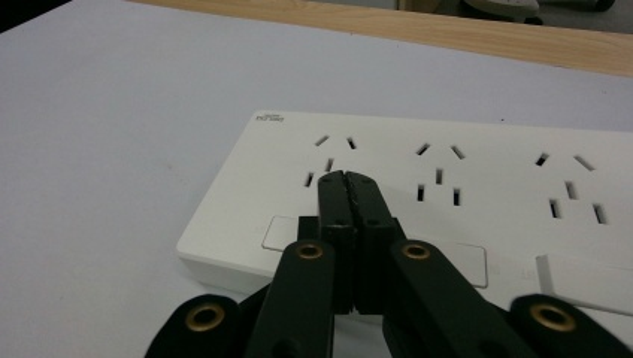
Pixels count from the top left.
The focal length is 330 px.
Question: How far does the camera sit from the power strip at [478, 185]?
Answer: 0.119 meters.

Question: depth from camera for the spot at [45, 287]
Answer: 0.145 meters.

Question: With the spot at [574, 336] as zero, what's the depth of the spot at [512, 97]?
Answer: 0.136 meters.

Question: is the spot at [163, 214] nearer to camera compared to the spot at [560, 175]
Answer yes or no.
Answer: No.

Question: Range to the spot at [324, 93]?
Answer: 0.214 meters.

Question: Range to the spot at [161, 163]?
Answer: 0.190 meters.

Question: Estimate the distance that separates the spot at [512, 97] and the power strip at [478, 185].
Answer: 0.098 meters.

